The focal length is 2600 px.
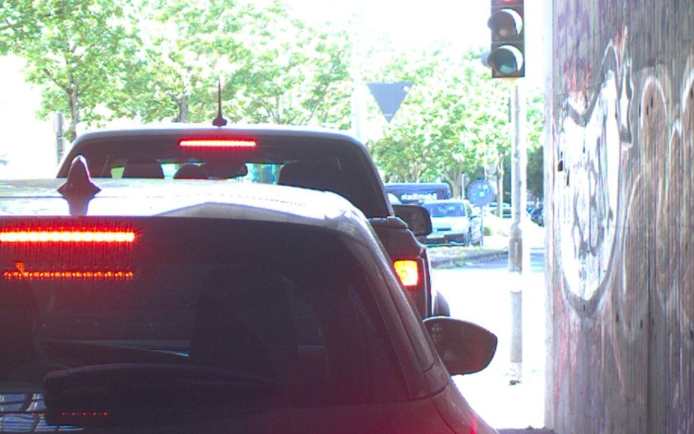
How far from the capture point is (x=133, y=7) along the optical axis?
60290 mm

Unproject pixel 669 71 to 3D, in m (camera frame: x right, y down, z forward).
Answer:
(1.48, -0.66, 11.95)

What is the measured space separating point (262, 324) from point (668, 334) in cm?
748

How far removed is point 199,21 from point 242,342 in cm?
6360

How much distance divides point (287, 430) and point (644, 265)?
8.44 m

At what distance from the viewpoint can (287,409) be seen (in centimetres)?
438

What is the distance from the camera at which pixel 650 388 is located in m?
12.5

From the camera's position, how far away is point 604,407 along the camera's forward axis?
1429 cm

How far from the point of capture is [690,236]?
11.4 meters

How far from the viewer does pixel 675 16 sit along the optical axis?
11688 mm

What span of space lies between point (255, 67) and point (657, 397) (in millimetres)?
66459

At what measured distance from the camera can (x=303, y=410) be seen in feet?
14.9

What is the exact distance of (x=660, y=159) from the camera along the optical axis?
12267 millimetres

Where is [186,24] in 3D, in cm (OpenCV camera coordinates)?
(-402, -480, 6530)

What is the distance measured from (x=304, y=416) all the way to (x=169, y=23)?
58.1 m

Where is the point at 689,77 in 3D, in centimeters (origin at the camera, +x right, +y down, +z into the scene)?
(149, -61, 1135)

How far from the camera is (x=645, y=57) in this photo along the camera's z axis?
41.9 feet
